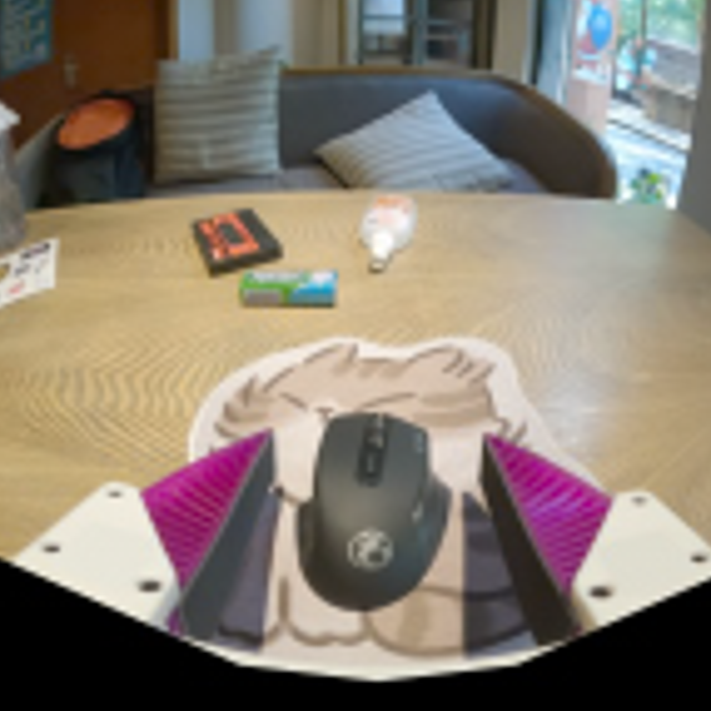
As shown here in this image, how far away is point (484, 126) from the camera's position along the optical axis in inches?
50.67

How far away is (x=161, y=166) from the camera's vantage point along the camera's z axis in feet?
3.929

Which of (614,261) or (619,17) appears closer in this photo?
(614,261)

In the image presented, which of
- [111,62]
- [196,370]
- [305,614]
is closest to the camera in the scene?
[305,614]

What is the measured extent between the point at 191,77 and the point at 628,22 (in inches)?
63.10

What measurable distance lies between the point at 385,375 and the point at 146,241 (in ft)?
1.184

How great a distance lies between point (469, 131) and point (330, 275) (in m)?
1.219

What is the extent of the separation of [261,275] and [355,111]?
111.8cm

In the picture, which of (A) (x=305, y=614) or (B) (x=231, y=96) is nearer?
(A) (x=305, y=614)

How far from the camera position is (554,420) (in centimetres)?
27.3

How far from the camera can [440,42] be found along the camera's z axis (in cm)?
213.0

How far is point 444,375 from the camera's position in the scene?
12.24 inches

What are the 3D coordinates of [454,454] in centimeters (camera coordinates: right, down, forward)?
(5.9, 6.2, 25.7)

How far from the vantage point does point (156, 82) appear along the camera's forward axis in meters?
1.087

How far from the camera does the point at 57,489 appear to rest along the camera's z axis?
0.224 meters

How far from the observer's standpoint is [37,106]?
2090mm

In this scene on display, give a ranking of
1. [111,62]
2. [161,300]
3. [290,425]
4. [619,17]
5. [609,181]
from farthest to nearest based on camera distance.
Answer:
1. [111,62]
2. [619,17]
3. [609,181]
4. [161,300]
5. [290,425]

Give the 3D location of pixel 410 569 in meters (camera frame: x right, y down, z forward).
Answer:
(0.024, 0.103, 0.188)

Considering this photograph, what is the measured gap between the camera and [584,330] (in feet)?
1.131

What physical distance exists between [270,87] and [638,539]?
1.419 metres

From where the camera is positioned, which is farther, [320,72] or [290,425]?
[320,72]

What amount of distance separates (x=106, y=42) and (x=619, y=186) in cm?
299.7

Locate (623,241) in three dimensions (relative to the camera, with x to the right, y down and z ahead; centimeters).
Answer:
(35.4, -13.9, 48.1)
